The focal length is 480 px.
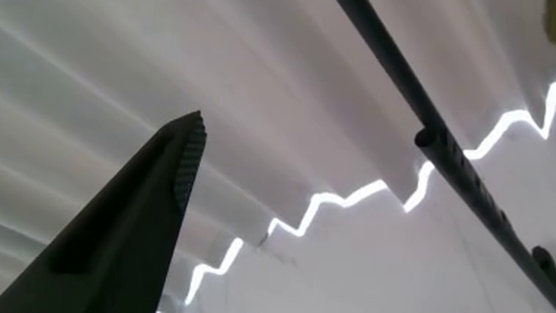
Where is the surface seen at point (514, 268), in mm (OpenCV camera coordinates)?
(542, 258, 1033)

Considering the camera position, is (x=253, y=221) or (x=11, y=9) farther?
(x=253, y=221)

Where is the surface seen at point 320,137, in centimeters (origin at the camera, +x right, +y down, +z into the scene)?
(11.7, -5.2, 126.7)

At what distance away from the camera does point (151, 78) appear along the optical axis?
3.634 ft

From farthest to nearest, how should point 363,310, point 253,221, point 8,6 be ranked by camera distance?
point 253,221, point 363,310, point 8,6

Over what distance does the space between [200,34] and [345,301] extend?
77.8 centimetres

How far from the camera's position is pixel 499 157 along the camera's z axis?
119.7cm

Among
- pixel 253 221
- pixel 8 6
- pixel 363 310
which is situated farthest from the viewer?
pixel 253 221

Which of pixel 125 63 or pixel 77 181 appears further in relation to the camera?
pixel 77 181

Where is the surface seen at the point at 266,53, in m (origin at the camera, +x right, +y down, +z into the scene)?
(-0.023, -0.234, 1.081)

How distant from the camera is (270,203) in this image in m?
1.419

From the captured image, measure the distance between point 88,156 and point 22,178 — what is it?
0.563ft

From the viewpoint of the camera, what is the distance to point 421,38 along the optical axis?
1075 millimetres

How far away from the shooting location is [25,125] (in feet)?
3.792

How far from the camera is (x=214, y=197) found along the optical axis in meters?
1.385

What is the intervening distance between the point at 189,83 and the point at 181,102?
5.9 cm

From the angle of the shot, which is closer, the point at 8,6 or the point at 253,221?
the point at 8,6

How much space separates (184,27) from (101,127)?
0.334m

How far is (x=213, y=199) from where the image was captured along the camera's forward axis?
1.389 m

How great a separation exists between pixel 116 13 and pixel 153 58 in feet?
0.387

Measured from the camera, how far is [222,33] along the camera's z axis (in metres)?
1.038

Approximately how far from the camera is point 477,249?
1.115 metres

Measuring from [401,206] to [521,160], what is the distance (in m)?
0.352
